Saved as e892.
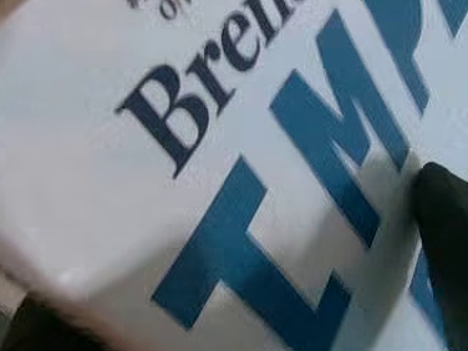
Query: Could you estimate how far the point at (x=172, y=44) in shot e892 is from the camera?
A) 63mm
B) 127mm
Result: A
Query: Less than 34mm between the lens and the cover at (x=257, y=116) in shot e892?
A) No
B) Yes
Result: A
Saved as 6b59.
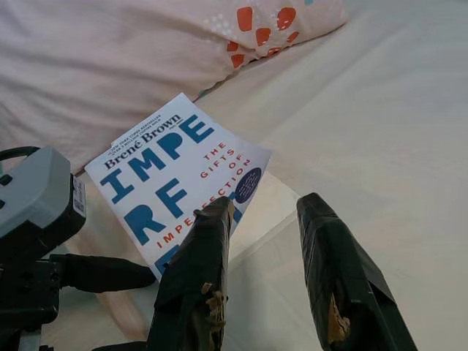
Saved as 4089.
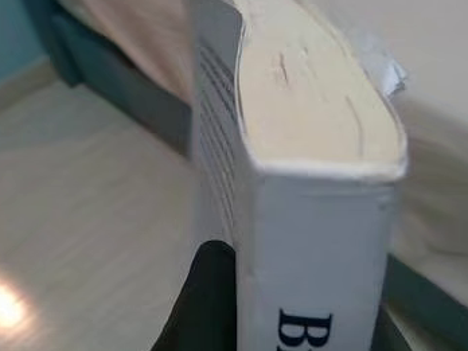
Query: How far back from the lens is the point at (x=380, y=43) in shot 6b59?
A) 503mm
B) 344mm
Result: A
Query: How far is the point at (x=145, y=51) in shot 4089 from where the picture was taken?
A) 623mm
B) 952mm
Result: B
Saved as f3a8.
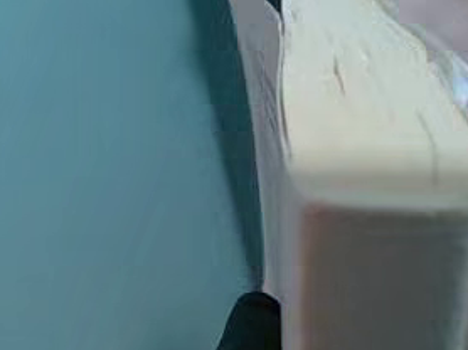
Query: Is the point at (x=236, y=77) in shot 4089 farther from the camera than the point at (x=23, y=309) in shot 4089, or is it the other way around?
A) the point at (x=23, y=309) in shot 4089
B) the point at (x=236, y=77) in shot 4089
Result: A
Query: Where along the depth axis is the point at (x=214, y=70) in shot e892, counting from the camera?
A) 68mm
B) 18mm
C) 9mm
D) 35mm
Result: A
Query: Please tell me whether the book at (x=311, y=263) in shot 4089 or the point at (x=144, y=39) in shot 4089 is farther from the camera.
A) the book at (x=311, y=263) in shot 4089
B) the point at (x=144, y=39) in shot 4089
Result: B
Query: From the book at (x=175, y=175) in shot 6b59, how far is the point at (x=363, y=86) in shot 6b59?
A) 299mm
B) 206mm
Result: A
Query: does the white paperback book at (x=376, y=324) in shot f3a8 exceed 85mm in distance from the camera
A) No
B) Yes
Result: A
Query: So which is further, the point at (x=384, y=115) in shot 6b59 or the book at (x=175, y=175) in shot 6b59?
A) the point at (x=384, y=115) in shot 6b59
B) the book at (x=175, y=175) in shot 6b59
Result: A
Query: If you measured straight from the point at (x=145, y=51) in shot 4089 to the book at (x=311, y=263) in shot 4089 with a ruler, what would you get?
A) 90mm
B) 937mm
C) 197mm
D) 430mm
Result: B
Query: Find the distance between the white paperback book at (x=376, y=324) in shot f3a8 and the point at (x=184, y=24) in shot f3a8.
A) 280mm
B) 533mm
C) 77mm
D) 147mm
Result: B
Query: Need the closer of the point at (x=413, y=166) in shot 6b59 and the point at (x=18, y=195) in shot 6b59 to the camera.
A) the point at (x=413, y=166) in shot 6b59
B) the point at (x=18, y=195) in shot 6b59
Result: B
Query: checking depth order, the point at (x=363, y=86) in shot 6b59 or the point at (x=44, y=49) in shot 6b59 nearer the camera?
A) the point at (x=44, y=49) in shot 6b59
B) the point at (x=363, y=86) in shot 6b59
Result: A
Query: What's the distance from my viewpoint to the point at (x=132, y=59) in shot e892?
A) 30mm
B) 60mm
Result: B
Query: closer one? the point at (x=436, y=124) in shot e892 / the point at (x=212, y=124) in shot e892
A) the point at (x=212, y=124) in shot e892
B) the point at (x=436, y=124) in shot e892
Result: A
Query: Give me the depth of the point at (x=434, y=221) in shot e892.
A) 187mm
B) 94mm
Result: B
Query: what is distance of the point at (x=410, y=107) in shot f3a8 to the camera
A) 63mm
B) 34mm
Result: A
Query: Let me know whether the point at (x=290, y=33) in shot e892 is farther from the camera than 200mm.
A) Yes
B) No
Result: B
